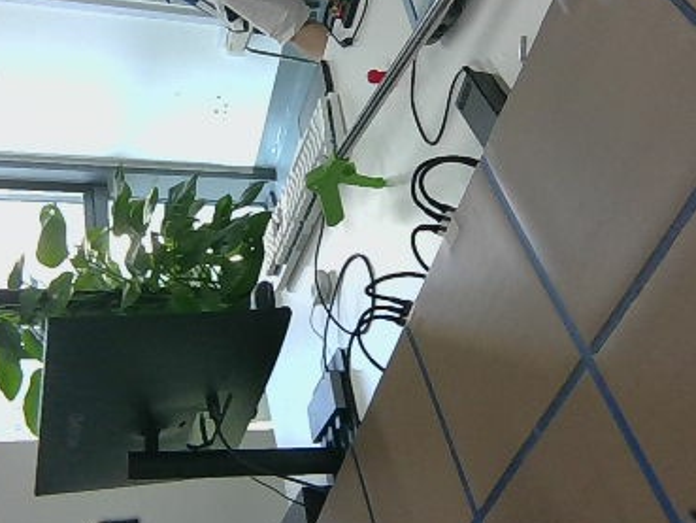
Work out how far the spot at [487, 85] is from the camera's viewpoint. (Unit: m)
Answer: about 1.01 m
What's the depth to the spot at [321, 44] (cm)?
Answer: about 175 cm
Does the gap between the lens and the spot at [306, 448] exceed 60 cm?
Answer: yes
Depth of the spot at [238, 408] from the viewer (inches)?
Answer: about 50 in
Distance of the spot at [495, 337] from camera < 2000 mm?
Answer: yes
